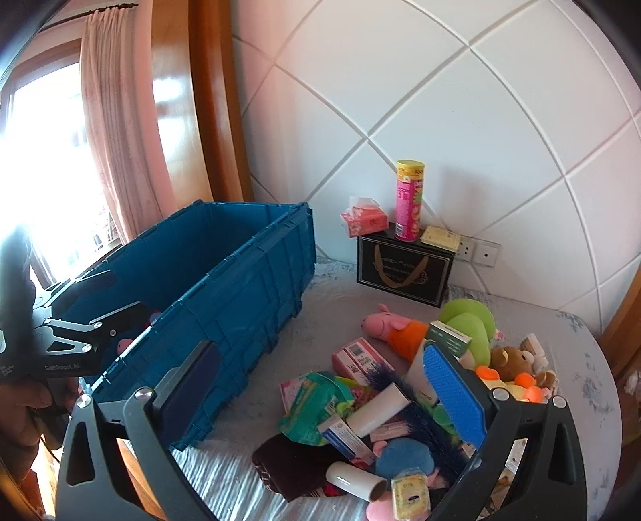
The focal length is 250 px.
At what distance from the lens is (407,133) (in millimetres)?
566

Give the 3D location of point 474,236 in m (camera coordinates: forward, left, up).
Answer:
(0.624, -0.460, 0.104)

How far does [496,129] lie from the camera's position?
16.97 inches

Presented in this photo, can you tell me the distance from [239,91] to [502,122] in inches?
33.94

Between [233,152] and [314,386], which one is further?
[233,152]

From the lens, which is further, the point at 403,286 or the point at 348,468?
the point at 403,286

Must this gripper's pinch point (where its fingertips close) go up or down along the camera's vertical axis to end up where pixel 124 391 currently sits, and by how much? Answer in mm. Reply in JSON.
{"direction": "down", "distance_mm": 108}

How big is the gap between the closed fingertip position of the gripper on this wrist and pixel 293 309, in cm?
43.6

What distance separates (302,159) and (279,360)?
24.59 inches

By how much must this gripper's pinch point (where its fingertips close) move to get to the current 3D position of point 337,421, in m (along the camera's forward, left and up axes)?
(0.192, -0.027, -0.189)

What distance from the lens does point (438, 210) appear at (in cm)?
64.5

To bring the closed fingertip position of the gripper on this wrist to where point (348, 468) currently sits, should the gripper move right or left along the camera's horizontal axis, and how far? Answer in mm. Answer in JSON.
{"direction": "right", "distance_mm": 46}

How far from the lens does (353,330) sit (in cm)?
63.1

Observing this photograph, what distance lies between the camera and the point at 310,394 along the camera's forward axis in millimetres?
360

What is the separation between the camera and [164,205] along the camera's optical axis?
4.498ft

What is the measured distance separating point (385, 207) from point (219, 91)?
0.685 m

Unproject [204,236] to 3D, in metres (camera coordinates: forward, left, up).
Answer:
(0.735, 0.373, 0.114)

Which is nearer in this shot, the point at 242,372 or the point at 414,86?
the point at 242,372

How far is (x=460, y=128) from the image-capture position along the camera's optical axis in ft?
1.585

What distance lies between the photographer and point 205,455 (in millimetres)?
361

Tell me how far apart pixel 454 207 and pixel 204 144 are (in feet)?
2.808

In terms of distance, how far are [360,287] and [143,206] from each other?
58.61 inches

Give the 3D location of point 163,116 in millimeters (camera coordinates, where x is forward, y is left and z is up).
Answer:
(715, 648, 642)

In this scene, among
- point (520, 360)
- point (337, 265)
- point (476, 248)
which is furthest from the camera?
point (337, 265)

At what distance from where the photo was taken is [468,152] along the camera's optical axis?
509 millimetres

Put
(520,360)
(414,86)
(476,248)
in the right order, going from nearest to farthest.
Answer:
(520,360)
(414,86)
(476,248)

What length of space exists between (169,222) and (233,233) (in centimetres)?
20.3
